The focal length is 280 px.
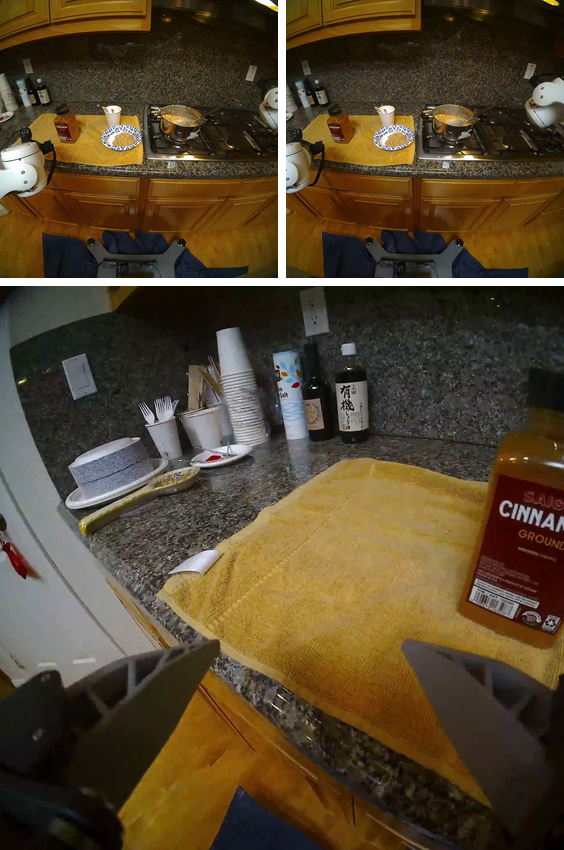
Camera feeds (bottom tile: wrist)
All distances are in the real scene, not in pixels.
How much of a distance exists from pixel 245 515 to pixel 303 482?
0.412 ft

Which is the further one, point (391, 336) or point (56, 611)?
point (56, 611)

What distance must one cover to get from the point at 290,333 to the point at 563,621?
2.662ft

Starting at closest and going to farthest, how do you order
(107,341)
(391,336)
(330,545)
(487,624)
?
(487,624)
(330,545)
(391,336)
(107,341)

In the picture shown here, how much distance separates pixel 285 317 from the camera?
601 mm

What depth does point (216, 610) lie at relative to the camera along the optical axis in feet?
0.821

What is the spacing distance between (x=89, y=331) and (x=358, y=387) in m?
0.720

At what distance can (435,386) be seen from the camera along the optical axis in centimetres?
48.9

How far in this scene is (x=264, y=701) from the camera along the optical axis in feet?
0.616

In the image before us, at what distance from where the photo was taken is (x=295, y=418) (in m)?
0.682

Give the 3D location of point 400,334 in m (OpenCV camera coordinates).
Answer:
(0.232, -0.476, 0.471)

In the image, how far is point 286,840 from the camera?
2.162 feet

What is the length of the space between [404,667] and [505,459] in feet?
0.450

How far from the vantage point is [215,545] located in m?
0.353

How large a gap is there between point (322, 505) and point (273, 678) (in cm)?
25.9

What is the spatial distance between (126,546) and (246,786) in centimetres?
86.6

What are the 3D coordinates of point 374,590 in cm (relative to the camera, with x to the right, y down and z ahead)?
(8.0, 2.0, 23.1)

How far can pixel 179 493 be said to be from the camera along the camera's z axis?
0.542 meters

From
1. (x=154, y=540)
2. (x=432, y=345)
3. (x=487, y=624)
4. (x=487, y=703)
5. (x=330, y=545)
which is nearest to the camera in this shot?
(x=487, y=703)

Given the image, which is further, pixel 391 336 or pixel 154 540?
pixel 391 336

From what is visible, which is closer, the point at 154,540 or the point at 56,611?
the point at 154,540

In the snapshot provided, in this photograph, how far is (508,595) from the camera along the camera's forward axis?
15.3cm

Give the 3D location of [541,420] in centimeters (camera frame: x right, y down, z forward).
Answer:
(13.0, -7.6, 10.6)
